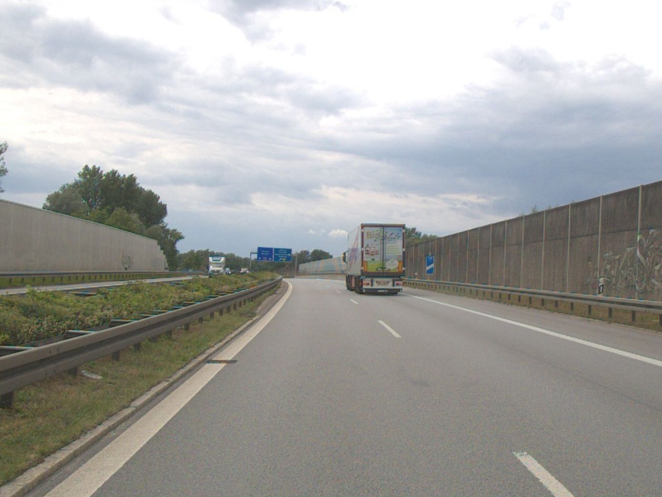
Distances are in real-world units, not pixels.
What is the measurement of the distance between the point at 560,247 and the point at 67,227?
1466 inches

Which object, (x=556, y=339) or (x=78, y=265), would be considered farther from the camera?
(x=78, y=265)

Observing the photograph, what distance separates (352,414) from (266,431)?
125 centimetres

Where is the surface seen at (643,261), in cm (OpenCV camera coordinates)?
(1042, 40, 2814)

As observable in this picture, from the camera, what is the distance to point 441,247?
2904 inches

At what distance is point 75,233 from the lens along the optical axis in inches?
2499

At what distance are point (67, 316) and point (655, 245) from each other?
21.5m

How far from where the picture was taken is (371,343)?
688 inches

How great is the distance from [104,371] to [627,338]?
12.9 metres

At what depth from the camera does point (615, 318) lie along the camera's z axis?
2537 cm

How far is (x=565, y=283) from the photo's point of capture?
36.9 meters

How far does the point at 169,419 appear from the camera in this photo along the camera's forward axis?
8.67 meters

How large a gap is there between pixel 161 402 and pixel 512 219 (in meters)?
39.4

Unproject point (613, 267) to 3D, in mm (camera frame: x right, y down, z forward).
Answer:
(10395, 663, 31052)

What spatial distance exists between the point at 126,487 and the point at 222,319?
16370 mm

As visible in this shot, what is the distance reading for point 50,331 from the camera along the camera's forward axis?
926 centimetres

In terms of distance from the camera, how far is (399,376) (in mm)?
12253

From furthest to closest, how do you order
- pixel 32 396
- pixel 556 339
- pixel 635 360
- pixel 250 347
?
pixel 556 339 > pixel 250 347 > pixel 635 360 > pixel 32 396

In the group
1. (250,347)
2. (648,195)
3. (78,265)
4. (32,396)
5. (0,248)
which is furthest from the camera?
(78,265)

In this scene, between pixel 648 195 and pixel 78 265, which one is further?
pixel 78 265

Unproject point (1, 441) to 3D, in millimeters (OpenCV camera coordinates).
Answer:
(-2590, 1450, 6744)

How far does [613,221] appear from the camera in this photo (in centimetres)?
3123
